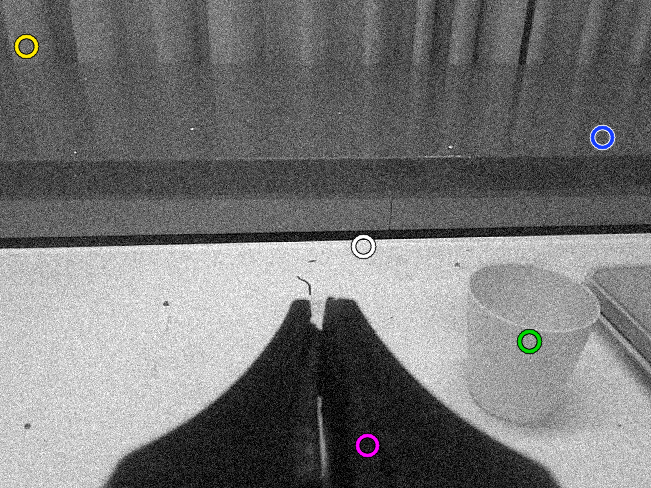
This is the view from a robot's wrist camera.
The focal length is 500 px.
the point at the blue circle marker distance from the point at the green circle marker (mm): 393
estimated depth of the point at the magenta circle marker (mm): 68
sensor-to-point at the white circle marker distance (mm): 540
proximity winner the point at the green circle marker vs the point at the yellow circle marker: point at the green circle marker
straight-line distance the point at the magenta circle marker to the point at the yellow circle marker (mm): 1243
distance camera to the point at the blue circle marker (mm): 577
